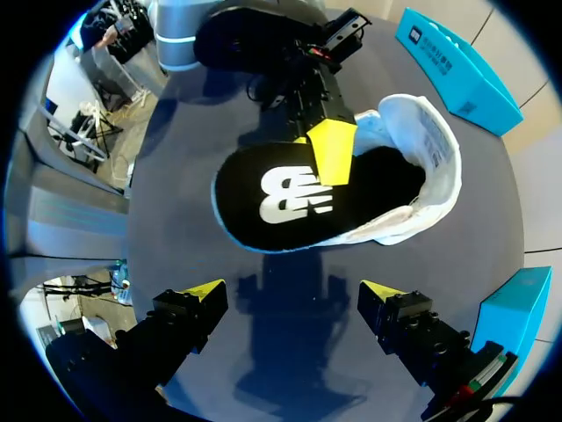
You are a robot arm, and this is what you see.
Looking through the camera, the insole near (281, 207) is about four inches away.
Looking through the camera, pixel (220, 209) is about three inches away.
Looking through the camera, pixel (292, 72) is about four inches away.
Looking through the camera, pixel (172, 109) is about ten inches away.
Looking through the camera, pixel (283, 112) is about ten inches away.
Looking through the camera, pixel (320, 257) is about eight inches away.
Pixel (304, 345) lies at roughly eight inches from the camera.
